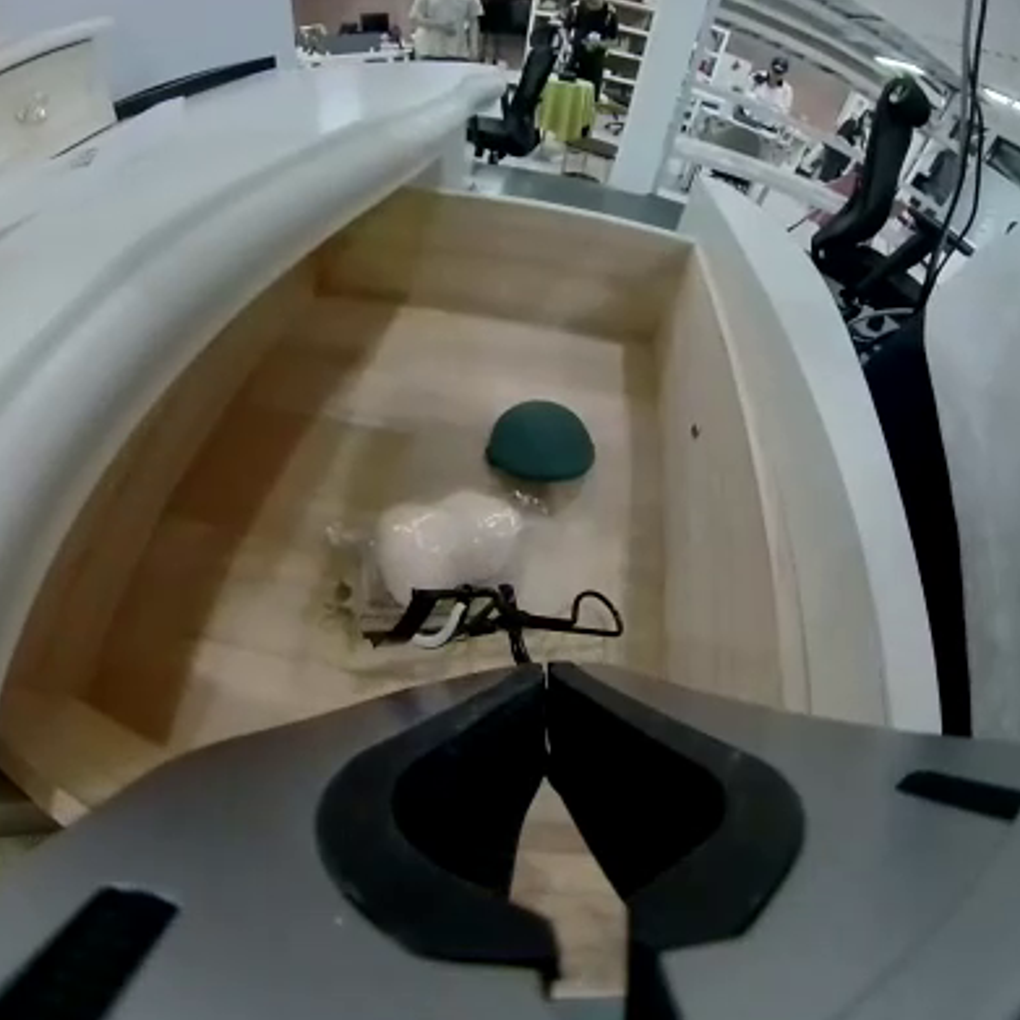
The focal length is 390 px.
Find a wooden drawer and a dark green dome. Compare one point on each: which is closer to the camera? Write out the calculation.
Wooden drawer: at (734, 476), depth ≈ 14.2 cm
Dark green dome: at (543, 442), depth ≈ 20.7 cm
Compare the depths: 14.2 < 20.7
Answer: wooden drawer
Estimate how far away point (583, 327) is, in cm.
25.8
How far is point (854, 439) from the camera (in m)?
0.106
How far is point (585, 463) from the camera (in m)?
0.204
